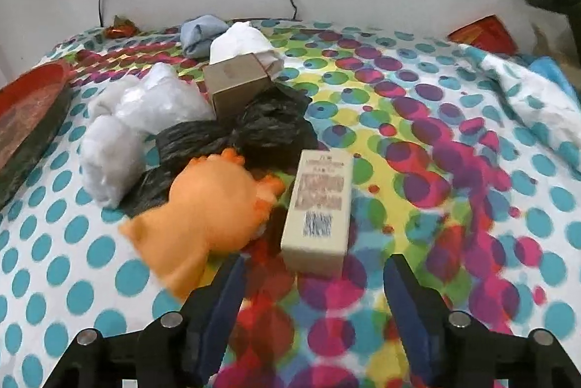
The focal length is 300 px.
How wide is the cream printed box, so I know how far to open the claw? Answer: about 29 mm
Need to know the nearer one: the brown carton or the orange toy animal. Answer: the orange toy animal
Calculate the distance from the dotted tablecloth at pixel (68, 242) to the cream printed box at pixel (320, 212). Answer: about 181 mm
How far apart are the black plastic bag at pixel (246, 139) and the orange toy animal at pixel (204, 212) in real space, point to point? Answer: about 65 mm
